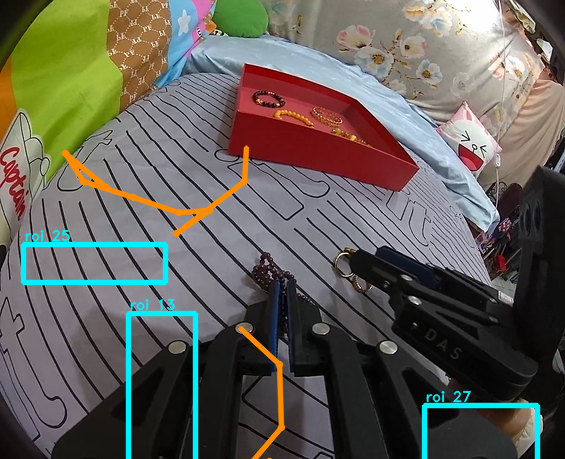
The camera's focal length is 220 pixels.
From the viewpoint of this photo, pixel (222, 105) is 0.268m away.
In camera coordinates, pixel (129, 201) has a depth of 0.136m.
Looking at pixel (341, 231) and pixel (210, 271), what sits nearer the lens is pixel (210, 271).
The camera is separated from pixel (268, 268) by 0.145m.
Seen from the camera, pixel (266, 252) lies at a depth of 0.153m.
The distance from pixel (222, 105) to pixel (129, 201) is 0.208m.
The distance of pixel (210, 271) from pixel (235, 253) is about 0.022m.
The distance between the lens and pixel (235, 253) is 0.147m.
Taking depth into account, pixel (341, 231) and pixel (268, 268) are 0.085m apart.
